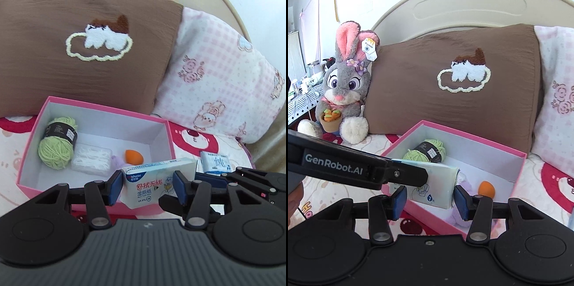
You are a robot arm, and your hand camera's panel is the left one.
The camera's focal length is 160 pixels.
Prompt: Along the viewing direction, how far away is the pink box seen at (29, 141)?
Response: 237 millimeters

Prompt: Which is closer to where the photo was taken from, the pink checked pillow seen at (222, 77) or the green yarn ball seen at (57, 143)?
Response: the green yarn ball

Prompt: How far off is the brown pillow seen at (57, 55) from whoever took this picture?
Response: 295 millimeters

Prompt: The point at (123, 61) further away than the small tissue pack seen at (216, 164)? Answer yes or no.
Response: no

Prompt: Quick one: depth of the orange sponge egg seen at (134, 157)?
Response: 389 millimeters

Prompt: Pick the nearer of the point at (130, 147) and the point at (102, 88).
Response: the point at (102, 88)

